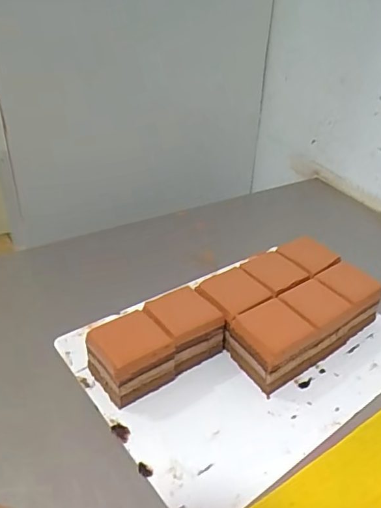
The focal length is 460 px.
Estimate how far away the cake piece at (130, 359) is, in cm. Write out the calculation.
Opposite edges: (95, 377), (169, 337)
Real size ≈ 7.8 cm
Size in the image = sqrt((169 - 95)^2 + (377 - 337)^2) = 84 px
Distance = focal length * real size / size in the image = 460 * 7.8 / 84 = 42.7 cm
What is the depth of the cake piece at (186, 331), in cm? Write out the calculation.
Opposite edges: (169, 291), (205, 360)
Real size ≈ 7.7 cm
Size in the image = sqrt((205 - 169)^2 + (360 - 291)^2) = 78 px
Distance = focal length * real size / size in the image = 460 * 7.7 / 78 = 45.4 cm
